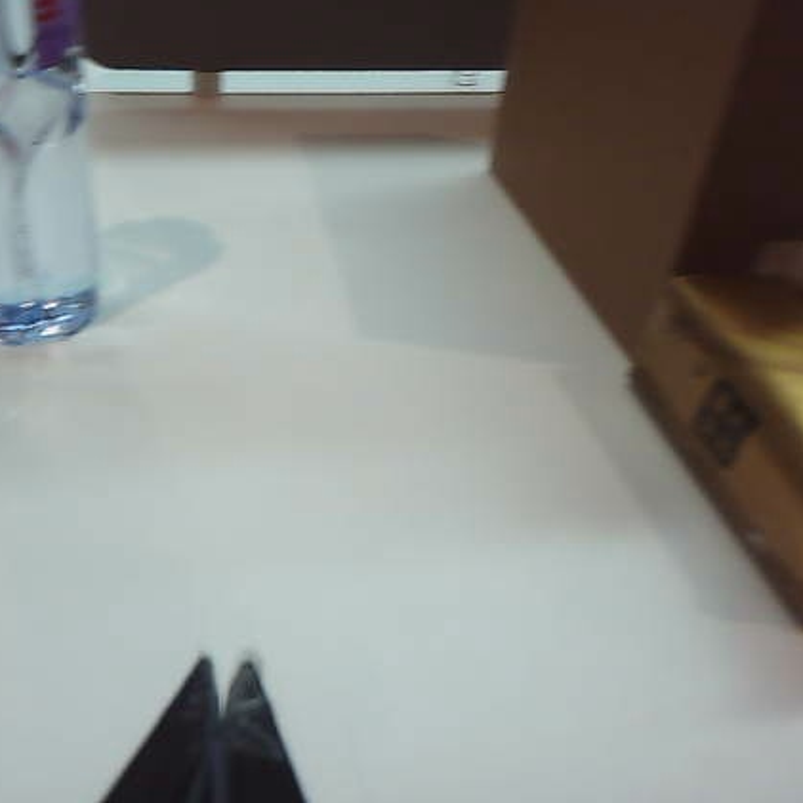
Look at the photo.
[request] How far ahead of the fingertips is the box located at <763, 384>, measured along the gripper's pointing direction? I need it in centimetres. Tell me briefly.
[reply] Estimated 19.9 cm.
[request] hmm, the box located at <763, 384>... left of my hand or right? Tell me briefly.
[reply] I'd say right.
